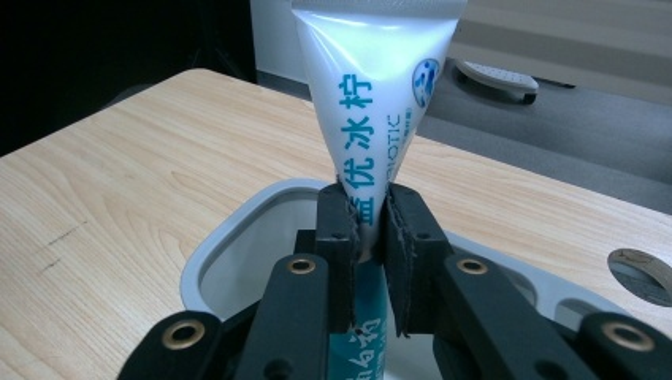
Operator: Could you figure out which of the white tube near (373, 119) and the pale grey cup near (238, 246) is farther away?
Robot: the pale grey cup
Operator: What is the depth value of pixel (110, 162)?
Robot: 0.34 meters
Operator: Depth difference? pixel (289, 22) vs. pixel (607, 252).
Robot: 1.21 meters
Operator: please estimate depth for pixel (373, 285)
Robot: 0.10 meters
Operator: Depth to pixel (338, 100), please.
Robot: 0.09 meters
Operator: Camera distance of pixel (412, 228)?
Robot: 0.08 meters
